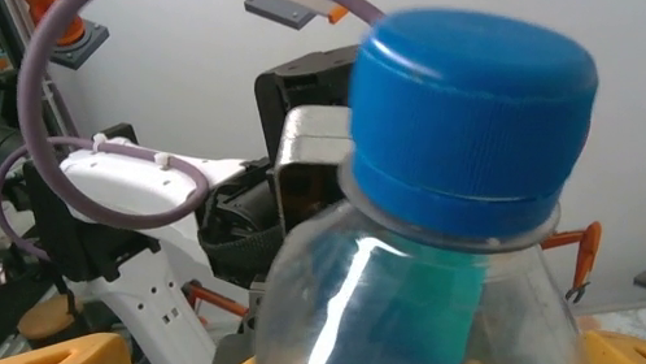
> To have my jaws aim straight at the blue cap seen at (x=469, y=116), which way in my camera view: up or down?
Up, in the camera frame.
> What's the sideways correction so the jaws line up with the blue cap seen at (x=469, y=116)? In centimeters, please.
Best guess: 1.3 cm to the right.
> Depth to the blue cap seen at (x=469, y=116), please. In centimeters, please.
The blue cap seen at (x=469, y=116) sits about 5.7 cm away.
